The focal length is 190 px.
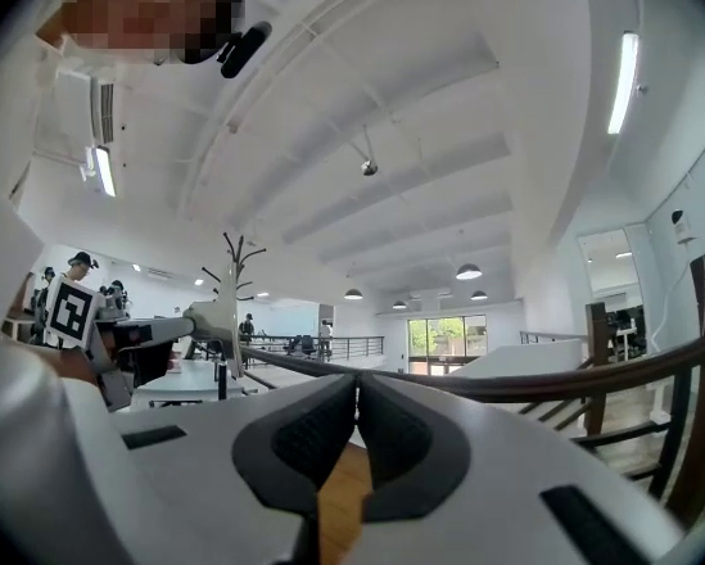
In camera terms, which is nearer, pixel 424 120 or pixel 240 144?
pixel 424 120

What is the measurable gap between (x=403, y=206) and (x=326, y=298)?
3689 mm

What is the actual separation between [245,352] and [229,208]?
145.74 inches

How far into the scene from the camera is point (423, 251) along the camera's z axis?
5.219 m

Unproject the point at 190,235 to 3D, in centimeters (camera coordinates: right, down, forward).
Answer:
(-402.2, -117.0, 398.8)

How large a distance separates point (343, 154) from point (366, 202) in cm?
114.5

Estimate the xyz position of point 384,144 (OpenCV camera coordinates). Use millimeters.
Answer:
(458, -2026, 2483)

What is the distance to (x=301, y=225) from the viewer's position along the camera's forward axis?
4695 mm

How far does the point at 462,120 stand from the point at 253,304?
6916 millimetres

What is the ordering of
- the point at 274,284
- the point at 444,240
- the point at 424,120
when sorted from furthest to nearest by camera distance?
the point at 274,284, the point at 444,240, the point at 424,120

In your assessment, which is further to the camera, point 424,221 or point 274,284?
point 274,284

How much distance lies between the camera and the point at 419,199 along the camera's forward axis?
3584 mm

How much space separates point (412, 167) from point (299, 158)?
1.843 metres

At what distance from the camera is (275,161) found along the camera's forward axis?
274.8 cm

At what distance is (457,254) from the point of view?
16.633ft

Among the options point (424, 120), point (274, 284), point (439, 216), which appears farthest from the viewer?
point (274, 284)

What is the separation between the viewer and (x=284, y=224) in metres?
4.569

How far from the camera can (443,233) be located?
437.7 cm

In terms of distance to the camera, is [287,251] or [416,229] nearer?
[416,229]

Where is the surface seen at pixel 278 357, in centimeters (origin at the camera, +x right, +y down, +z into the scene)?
(-50.4, 50.6, 122.2)

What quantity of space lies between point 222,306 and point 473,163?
11.853 feet

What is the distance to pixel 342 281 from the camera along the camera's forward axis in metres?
6.442

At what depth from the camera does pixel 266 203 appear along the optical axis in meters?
3.792
